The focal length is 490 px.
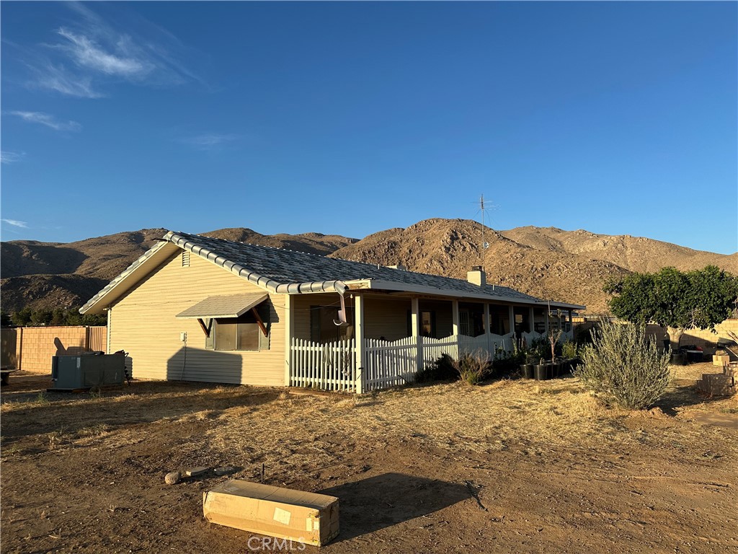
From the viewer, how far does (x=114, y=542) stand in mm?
3668

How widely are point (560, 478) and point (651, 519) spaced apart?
1.12 meters

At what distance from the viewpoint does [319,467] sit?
5.56 meters

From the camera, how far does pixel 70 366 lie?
12195 millimetres

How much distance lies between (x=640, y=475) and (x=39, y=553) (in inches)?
216

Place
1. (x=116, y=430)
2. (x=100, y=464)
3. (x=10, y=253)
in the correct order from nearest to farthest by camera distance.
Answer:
(x=100, y=464)
(x=116, y=430)
(x=10, y=253)

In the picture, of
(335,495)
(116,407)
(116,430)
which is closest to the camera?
(335,495)

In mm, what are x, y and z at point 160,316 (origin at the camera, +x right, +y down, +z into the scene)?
(-6699, 1261, 15719)

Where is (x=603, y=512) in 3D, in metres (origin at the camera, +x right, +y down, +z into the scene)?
(1.99, 2.00, 4.16)

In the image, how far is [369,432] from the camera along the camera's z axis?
24.0ft

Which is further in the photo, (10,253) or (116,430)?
(10,253)

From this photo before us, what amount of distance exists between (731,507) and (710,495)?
0.30m

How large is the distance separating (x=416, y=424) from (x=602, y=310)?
3916cm

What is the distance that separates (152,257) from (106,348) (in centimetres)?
504

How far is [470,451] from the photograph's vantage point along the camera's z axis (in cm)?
618

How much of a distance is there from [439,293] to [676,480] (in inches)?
339

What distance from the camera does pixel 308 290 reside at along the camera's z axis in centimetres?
1177

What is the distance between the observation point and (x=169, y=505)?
442 cm

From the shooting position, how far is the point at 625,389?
8.45m

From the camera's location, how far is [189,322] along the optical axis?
15.0 metres

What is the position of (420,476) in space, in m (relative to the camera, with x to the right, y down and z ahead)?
(0.55, 2.11, 5.19)

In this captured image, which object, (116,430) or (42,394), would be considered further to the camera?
(42,394)

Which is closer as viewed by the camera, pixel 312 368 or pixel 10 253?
pixel 312 368
